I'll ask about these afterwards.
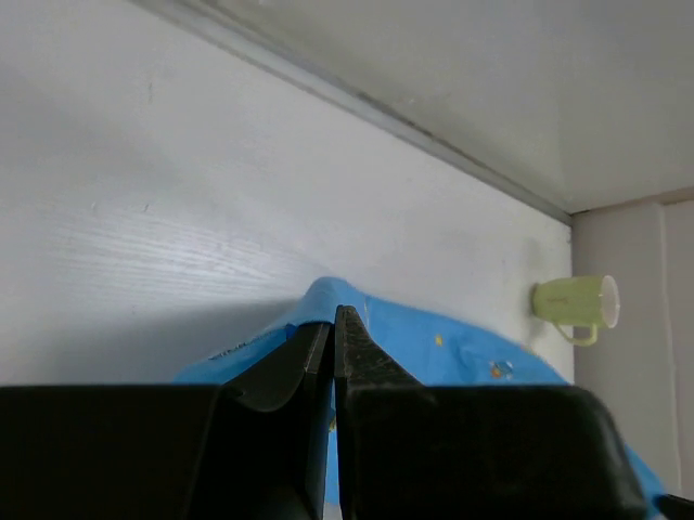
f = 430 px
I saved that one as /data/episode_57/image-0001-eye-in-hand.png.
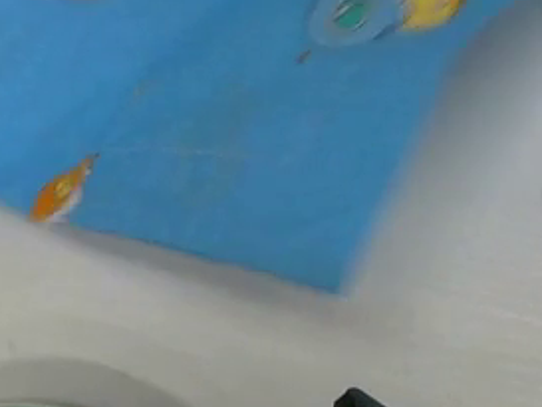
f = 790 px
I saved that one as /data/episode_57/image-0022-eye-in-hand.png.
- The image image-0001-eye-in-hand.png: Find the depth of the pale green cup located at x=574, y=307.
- Approximately 658 millimetres
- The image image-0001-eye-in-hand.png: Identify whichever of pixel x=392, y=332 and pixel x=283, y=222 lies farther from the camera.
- Pixel x=392, y=332
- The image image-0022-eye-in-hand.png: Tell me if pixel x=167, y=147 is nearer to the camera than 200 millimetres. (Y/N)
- N
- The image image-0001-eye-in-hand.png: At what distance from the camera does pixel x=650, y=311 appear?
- Approximately 791 millimetres
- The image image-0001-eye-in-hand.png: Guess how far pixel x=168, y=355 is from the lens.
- Approximately 322 millimetres
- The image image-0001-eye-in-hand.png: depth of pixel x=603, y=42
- Approximately 406 millimetres
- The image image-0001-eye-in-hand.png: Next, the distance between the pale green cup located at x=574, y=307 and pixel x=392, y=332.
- Approximately 360 millimetres
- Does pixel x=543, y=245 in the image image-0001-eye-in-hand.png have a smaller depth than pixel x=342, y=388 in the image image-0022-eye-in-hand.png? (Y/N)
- N
